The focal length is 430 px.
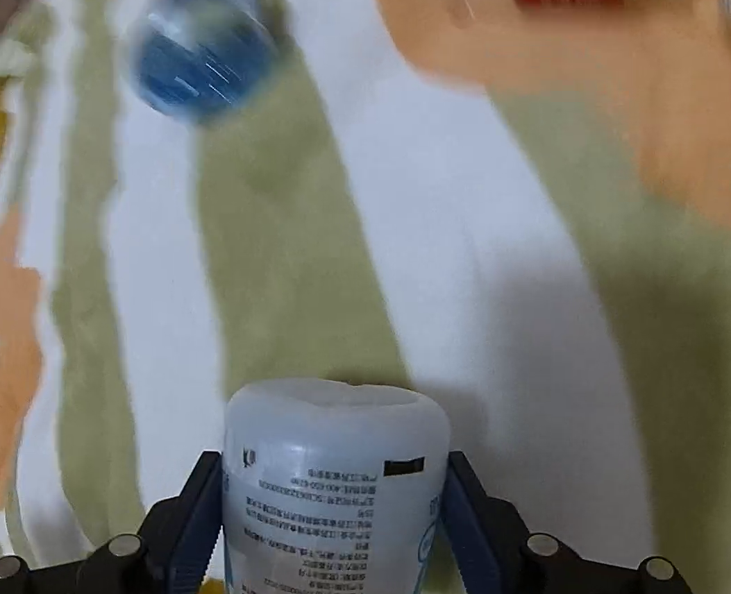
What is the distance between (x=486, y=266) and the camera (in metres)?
0.131

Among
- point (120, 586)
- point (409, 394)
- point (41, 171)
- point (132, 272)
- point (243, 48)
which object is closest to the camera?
point (120, 586)

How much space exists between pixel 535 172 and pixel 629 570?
0.119 metres

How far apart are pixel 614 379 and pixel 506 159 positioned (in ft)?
0.260

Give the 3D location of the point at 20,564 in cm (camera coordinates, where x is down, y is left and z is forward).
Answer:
(5.0, 6.7, 5.0)

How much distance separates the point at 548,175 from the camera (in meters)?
0.129

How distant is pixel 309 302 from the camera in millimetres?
151

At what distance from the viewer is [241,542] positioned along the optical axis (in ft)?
0.288

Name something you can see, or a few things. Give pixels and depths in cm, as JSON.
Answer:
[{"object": "translucent white cup", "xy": [332, 538], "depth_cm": 8.1}, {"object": "striped flower blanket", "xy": [468, 241], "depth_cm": 13.5}]

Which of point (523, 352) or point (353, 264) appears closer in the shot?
point (523, 352)

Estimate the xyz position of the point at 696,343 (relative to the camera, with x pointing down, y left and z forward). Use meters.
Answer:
(0.010, -0.100, 0.100)

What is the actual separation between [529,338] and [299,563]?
0.290ft

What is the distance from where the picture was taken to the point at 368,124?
0.162 metres

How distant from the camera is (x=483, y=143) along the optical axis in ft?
0.466

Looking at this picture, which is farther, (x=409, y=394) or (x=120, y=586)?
(x=409, y=394)

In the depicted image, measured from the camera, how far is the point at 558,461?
110 millimetres

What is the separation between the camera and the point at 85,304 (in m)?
0.206
